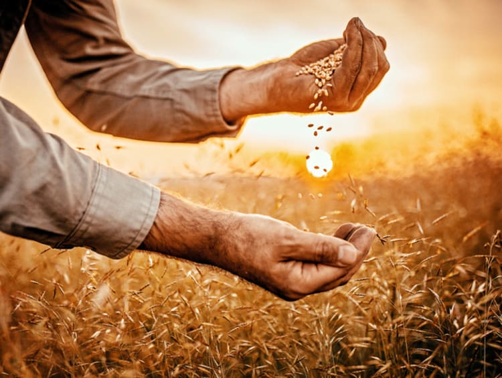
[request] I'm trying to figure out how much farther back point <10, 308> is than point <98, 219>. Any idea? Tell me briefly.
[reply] Behind point <98, 219>, at a greater camera distance, sits point <10, 308>, by 38.5 cm.
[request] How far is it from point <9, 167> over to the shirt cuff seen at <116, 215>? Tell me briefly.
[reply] The shirt cuff seen at <116, 215> lies at a distance from point <9, 167> of about 13.6 cm.
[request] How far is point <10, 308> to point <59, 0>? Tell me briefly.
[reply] The segment joining point <10, 308> and point <59, 0> has a length of 50.2 cm.
